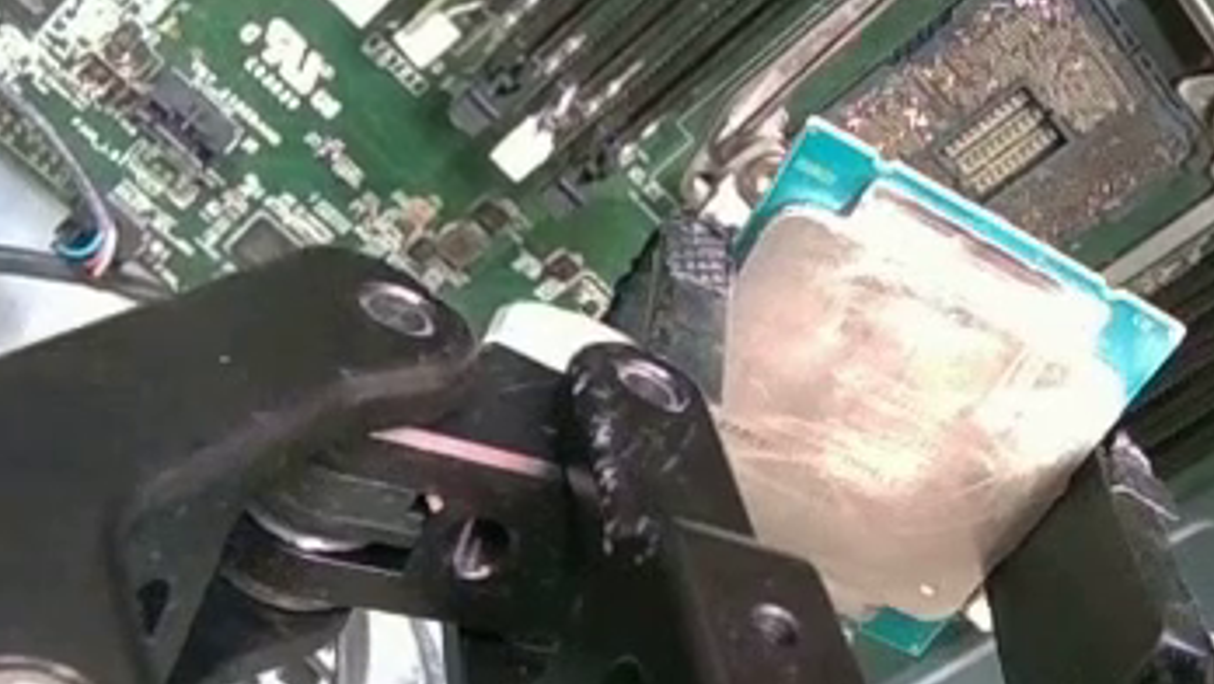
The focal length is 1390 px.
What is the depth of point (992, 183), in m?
0.255
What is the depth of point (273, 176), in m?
0.257
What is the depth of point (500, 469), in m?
0.108
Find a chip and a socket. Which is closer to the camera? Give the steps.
Chip: pixel (929, 406), depth ~ 14.0 cm
Socket: pixel (1034, 78), depth ~ 24.2 cm
Comparison: 14.0 < 24.2
Closer: chip
